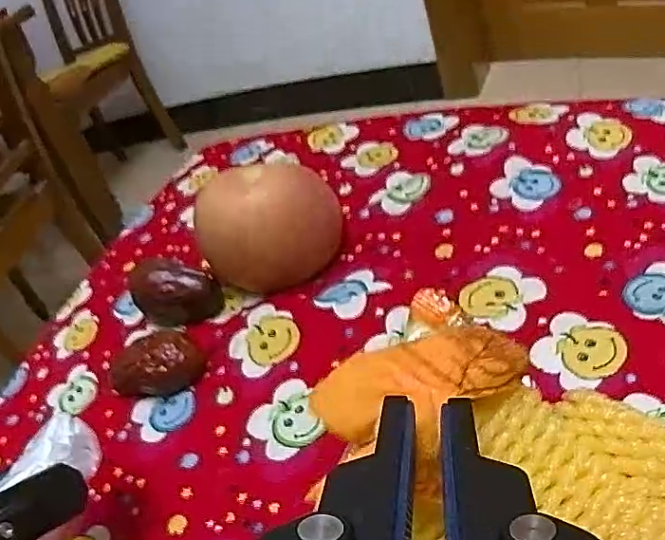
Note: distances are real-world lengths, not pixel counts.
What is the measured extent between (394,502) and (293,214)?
21.3 centimetres

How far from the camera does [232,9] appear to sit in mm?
1705

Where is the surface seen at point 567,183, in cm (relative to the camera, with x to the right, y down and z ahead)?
(12.6, -4.7, 29.7)

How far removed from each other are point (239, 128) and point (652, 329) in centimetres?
190.7

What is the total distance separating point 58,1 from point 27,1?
0.220m

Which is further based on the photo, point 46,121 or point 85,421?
point 46,121

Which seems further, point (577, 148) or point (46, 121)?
point (46, 121)

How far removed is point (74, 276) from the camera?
160.9 centimetres

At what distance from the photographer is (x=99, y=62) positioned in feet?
5.535

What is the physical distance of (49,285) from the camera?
1.630 m

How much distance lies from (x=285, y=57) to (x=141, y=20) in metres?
0.550

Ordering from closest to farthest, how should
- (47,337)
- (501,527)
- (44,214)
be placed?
(501,527), (47,337), (44,214)

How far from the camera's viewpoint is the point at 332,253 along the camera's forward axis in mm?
307

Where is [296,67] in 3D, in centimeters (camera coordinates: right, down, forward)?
(-12.8, -63.7, 179.1)

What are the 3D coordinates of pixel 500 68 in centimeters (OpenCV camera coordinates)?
(52.3, -64.9, 175.1)

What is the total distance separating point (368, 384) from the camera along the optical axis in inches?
6.54

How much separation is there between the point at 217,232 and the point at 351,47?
153.3 cm

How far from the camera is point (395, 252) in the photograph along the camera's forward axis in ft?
0.981

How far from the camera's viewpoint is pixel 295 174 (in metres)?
0.298

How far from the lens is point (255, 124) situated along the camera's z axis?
1981 millimetres

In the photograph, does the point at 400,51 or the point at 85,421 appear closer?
the point at 85,421

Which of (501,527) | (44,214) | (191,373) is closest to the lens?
(501,527)

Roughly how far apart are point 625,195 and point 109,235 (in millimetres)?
1455
